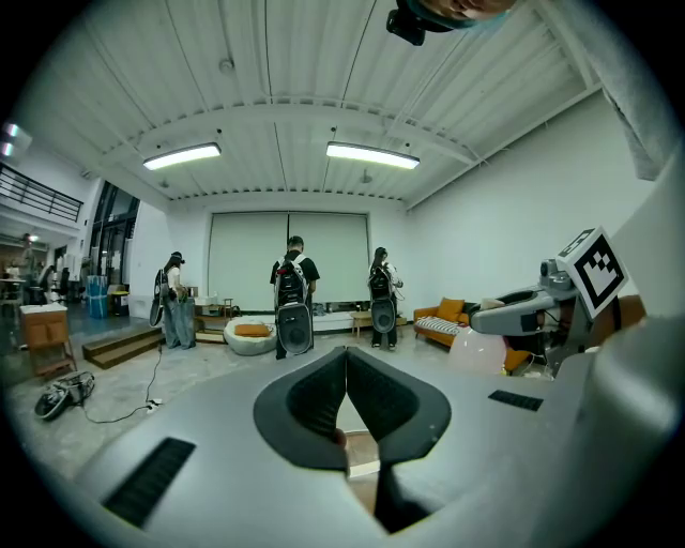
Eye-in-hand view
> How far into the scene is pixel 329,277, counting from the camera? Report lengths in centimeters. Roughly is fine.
362 centimeters.
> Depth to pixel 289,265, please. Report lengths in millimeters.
1537 millimeters.
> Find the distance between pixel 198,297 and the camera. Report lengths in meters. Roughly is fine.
2.74 meters.
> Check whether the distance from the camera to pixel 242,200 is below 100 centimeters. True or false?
False.
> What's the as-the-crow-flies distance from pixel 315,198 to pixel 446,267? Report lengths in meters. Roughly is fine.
3.15 meters.
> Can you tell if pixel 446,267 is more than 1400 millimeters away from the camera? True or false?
True.
